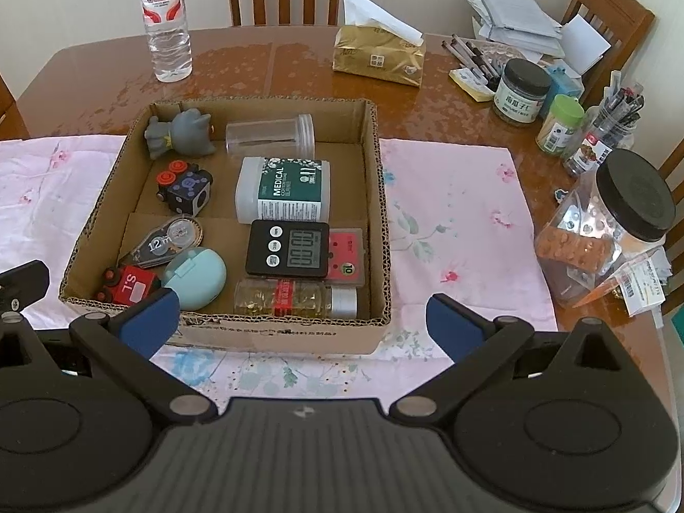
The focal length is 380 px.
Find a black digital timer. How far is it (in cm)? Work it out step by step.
Pixel: (281, 248)
Edge pixels: (248, 247), (327, 251)
Span in the image = sqrt((327 - 248)^2 + (251 - 247)^2) = 79 px
True span: about 6.7 cm
Distance = focal length * true span / span in the image = 380 * 6.7 / 79 = 32.2 cm
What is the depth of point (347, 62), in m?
0.53
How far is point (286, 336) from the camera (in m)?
0.26
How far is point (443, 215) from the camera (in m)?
0.39
